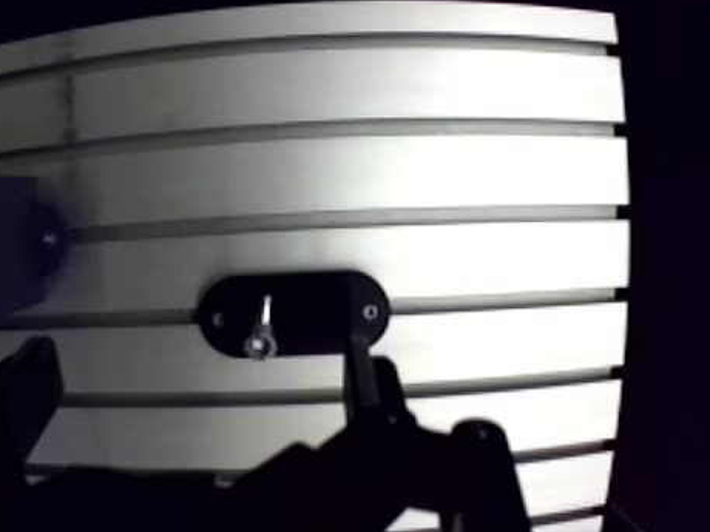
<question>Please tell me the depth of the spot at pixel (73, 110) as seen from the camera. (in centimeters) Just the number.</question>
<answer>30.5</answer>
